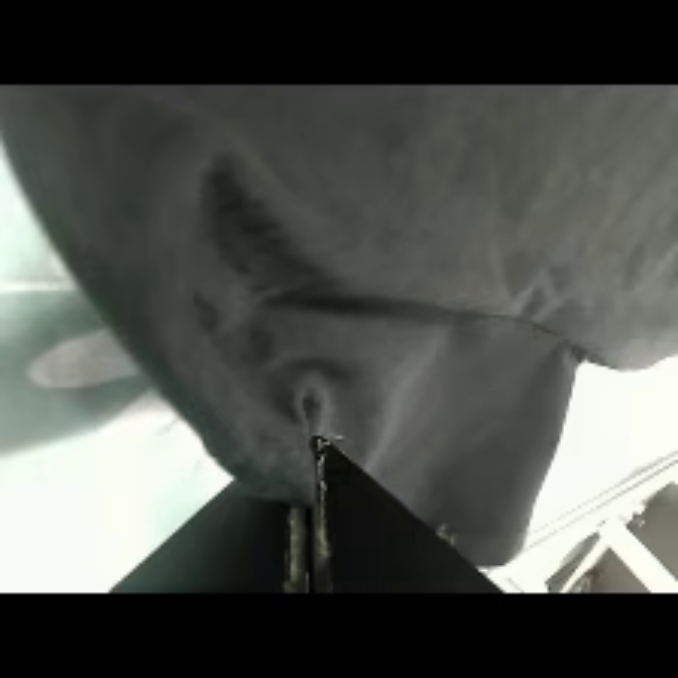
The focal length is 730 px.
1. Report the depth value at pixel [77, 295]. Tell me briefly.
Looks like 12.5cm.
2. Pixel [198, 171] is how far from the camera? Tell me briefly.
Approximately 12.6cm.
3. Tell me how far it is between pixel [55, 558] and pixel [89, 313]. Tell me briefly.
Somewhere around 6.6cm.
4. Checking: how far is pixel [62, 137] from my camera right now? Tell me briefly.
10.7cm.
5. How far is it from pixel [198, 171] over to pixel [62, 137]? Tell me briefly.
Straight line: 2.5cm.
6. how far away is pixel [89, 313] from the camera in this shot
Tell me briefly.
That's 12.8cm.
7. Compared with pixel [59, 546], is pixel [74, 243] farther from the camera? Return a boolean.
false
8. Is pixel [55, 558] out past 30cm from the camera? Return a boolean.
false
